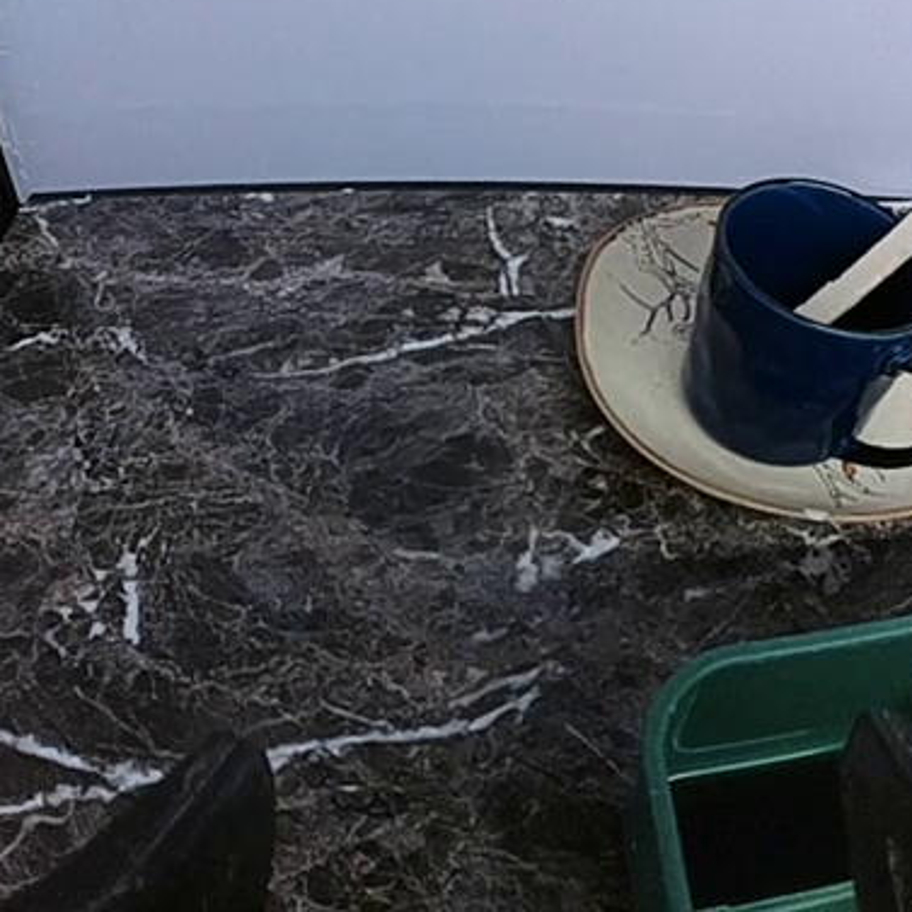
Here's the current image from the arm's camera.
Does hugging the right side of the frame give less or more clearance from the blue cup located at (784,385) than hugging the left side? Less
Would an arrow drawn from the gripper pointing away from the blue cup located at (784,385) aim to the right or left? Left
